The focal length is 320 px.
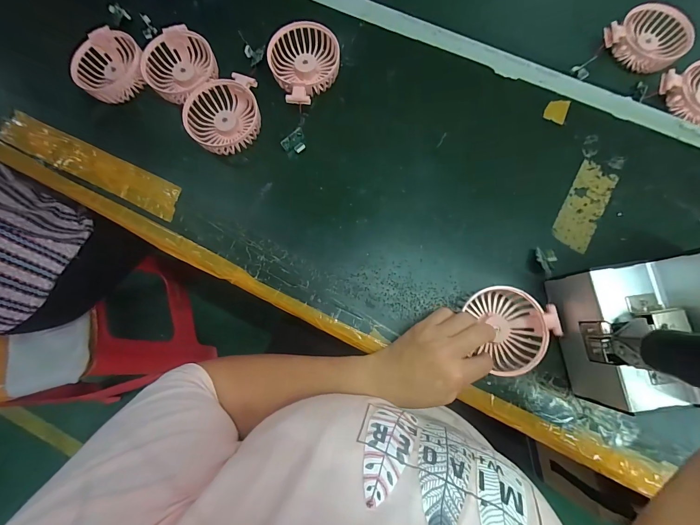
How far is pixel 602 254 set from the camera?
0.37 m

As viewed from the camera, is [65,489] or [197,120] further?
[197,120]

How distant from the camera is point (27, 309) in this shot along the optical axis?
474mm

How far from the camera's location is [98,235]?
561mm

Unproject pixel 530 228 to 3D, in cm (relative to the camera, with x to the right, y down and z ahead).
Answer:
(21.4, -4.0, 38.0)

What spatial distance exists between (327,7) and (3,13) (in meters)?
0.64

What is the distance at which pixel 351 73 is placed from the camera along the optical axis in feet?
1.39

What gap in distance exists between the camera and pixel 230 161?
1.335 ft

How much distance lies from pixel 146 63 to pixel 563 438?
0.66 m

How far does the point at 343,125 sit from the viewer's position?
415mm

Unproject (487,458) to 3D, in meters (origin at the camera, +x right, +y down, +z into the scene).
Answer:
(0.114, 0.163, 0.265)

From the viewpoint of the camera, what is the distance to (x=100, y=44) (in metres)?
0.42

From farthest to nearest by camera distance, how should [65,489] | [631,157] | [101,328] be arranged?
[101,328] > [631,157] > [65,489]

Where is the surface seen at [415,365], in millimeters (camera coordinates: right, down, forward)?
(62, 98, 304)

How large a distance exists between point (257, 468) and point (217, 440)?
0.216 feet

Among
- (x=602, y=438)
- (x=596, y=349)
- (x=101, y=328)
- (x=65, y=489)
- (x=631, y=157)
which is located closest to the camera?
(x=65, y=489)

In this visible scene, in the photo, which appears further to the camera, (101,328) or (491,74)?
(101,328)

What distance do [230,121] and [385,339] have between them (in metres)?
0.33

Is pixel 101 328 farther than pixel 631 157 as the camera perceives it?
Yes

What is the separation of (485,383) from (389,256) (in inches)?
6.89

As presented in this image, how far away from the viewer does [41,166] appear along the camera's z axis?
0.41 meters

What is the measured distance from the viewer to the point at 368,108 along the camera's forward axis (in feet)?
1.37

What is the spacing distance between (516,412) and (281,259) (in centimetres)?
31.1
